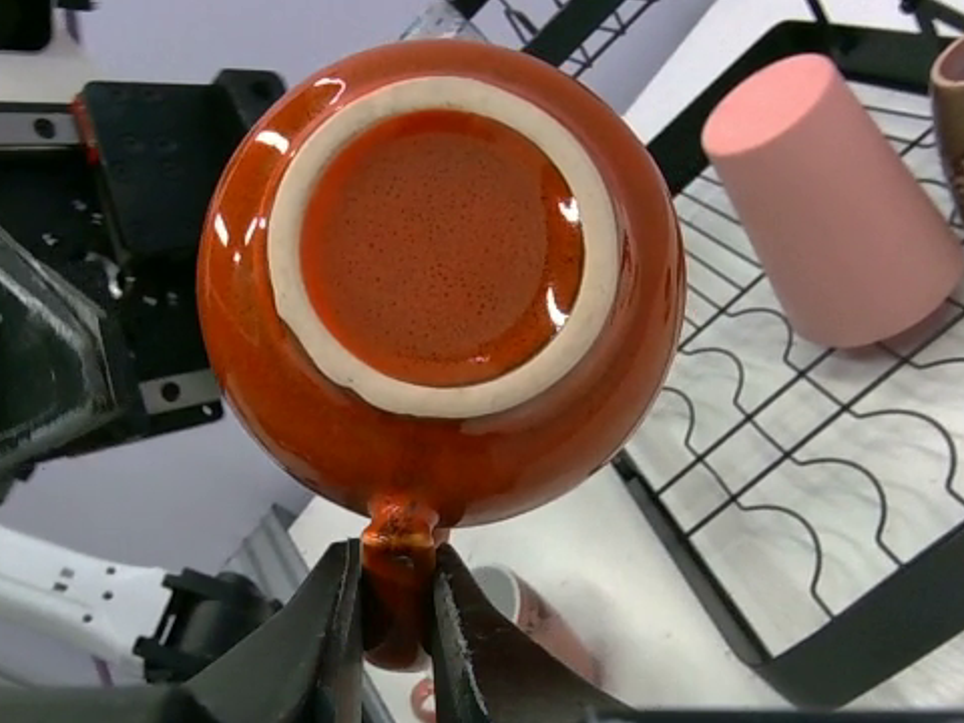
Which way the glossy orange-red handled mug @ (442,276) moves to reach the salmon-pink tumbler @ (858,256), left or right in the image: right.
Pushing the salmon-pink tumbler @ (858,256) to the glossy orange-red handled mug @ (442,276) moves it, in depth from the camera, closer
